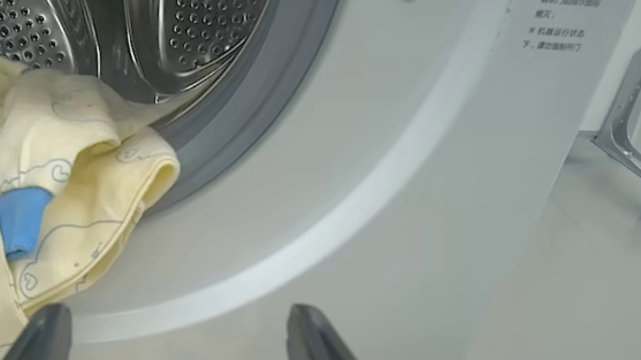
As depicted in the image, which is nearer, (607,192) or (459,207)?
(459,207)

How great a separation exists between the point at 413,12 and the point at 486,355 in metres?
0.55

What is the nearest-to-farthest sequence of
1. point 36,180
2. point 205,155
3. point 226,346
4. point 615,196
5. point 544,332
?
point 36,180 → point 205,155 → point 226,346 → point 544,332 → point 615,196

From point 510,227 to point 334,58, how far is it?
0.471 feet

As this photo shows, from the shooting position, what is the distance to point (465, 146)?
0.32m

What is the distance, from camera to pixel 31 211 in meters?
0.26

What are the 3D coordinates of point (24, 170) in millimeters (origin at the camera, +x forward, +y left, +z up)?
(266, 149, 6)

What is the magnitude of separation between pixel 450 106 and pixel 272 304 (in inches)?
5.95

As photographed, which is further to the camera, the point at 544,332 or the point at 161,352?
the point at 544,332

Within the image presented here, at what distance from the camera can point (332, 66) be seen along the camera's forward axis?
29.8 centimetres

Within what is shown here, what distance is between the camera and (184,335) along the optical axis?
0.35m

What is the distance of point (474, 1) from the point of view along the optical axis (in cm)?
28.8

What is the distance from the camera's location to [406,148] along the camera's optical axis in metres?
0.32

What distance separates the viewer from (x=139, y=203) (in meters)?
0.29

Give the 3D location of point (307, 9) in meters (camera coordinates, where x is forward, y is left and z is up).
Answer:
(0.278, 0.007, 0.078)

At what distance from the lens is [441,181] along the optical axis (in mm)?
326

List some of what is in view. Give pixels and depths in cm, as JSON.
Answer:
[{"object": "white washing machine", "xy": [478, 182], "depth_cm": 33.2}, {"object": "cream-yellow garment", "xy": [18, 205], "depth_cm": 26.4}]

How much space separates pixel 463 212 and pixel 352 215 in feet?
0.20
